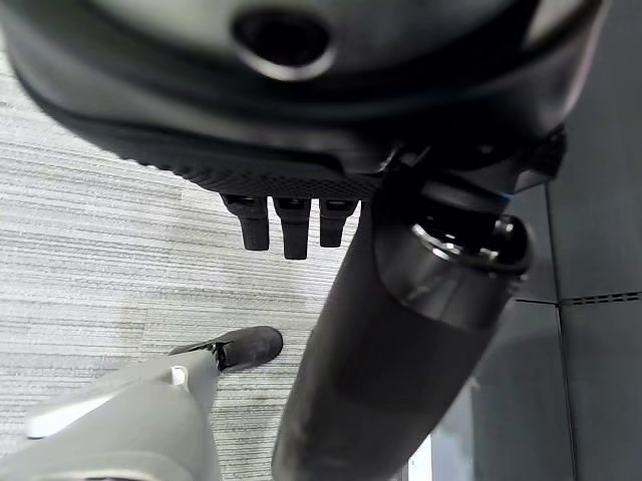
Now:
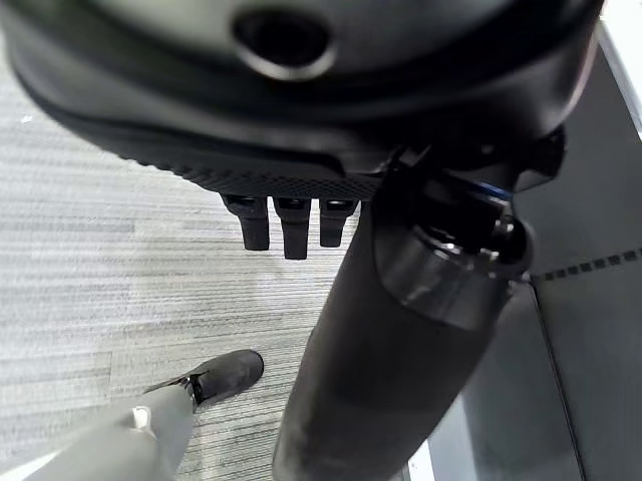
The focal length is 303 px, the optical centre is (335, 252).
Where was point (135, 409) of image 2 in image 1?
[174, 367]
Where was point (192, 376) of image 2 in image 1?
[217, 343]
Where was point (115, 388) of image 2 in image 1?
[147, 342]
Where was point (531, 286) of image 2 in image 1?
[557, 309]
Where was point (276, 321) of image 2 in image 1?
[299, 303]
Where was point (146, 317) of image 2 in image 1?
[182, 281]
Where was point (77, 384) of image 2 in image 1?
[113, 334]
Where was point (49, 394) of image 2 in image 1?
[87, 339]
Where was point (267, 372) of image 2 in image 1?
[285, 350]
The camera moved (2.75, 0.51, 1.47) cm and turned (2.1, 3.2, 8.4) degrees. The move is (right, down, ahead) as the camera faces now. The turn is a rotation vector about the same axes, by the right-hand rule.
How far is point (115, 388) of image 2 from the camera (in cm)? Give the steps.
Same point in image 1: (147, 342)
Lens distortion: small
Without the rotation = (147, 342) rotated by (-2.1, -3.2, -8.4) degrees = (137, 387)
Shift in x = 137 − 115 = 22 px
Pixels from centre = 137 − 335 = -198 px
Depth = (focal length × move right − pixels from centre × move ahead) / shift = (303 × 2.75 − (-198) × 1.47) / 22 = (833.25 − (-291.06)) / 22 = 1124.31 / 22 = 51.1 cm
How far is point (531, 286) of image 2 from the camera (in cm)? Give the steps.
Same point in image 1: (557, 309)
Lens distortion: small
Without the rotation = (557, 309) rotated by (-2.1, -3.2, -8.4) degrees = (540, 287)
Shift in x = 540 − 531 = 9 px, too small to triangulate
Depth by eye ≈ 60.3 cm
